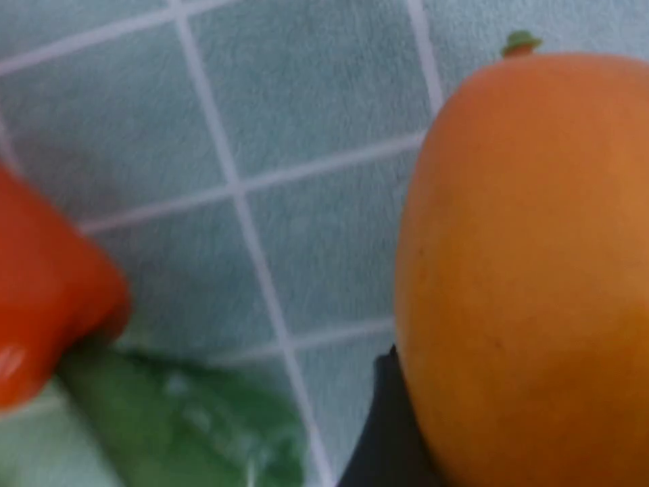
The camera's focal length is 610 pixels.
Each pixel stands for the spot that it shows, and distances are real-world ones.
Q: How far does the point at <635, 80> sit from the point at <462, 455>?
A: About 5.9 cm
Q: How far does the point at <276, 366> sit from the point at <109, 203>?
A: About 6.1 cm
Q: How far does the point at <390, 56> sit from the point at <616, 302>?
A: About 9.2 cm
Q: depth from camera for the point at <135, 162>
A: About 15.6 cm
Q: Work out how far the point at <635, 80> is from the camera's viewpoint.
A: About 9.1 cm
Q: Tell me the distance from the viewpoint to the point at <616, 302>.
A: About 7.6 cm
